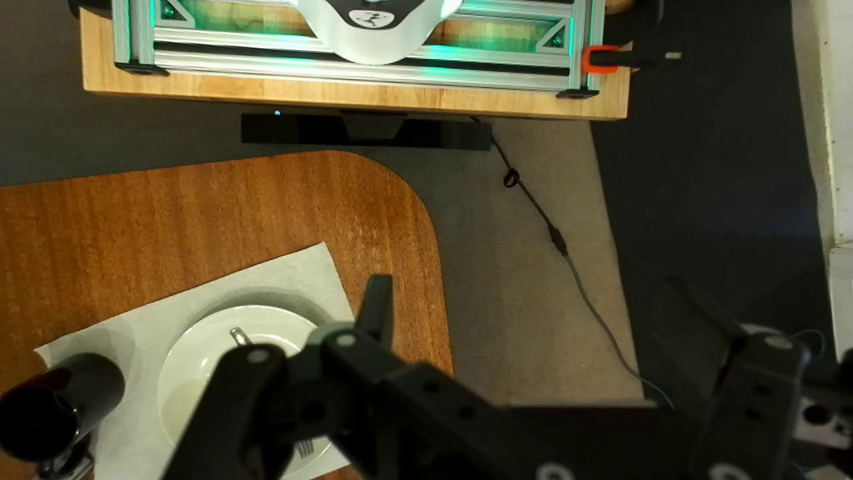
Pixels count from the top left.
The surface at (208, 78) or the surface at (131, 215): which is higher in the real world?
surface at (208, 78)
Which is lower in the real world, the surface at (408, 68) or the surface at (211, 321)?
surface at (211, 321)
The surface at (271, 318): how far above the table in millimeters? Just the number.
19
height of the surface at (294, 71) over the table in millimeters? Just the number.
47
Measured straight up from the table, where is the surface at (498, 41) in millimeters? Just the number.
35
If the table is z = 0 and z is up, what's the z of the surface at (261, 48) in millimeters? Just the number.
52
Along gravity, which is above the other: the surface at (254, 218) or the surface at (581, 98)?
surface at (581, 98)
